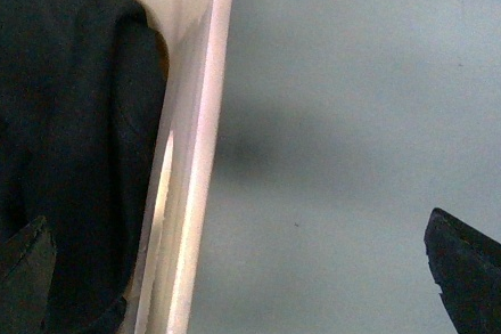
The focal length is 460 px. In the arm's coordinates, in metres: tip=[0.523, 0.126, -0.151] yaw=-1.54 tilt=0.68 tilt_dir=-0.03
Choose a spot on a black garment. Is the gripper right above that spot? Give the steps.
Black garment: pixel (7, 111)
Where the gripper would land: (185, 204)
Offset right in the image ~ -0.087 m
Offset up in the image ~ 0.043 m
Image right, in the arm's axes = (cos(yaw), sin(yaw)) = (cos(-1.54), sin(-1.54)) = (0.031, -1.000)
Image up, in the arm's axes = (-sin(yaw), cos(yaw)) = (1.000, 0.031)
Move = offset right * image right + offset up * image up = -0.087 * (0.031, -1.000) + 0.043 * (1.000, 0.031) = (0.040, 0.088) m
Goal = tip + move = (0.523, 0.126) + (0.040, 0.088) = (0.563, 0.214) m
Length of the move = sqrt(0.040**2 + 0.088**2) = 0.097 m
Lined up (within 0.02 m)? 0.097 >= 0.02, so no
